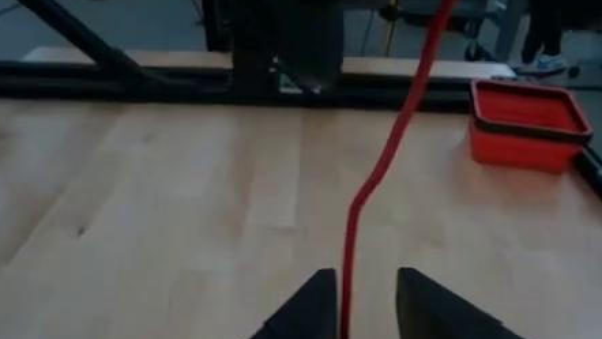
width (the red bin at (531, 132))	115 mm.
depth to the red bin at (531, 132)	431 mm.
